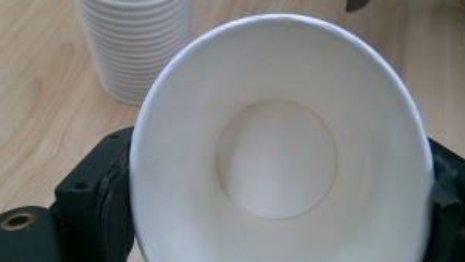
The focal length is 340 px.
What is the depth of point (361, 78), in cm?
8.7
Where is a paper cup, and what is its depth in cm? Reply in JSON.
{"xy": [280, 183], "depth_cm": 12.9}
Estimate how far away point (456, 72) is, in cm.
32.5
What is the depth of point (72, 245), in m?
0.07
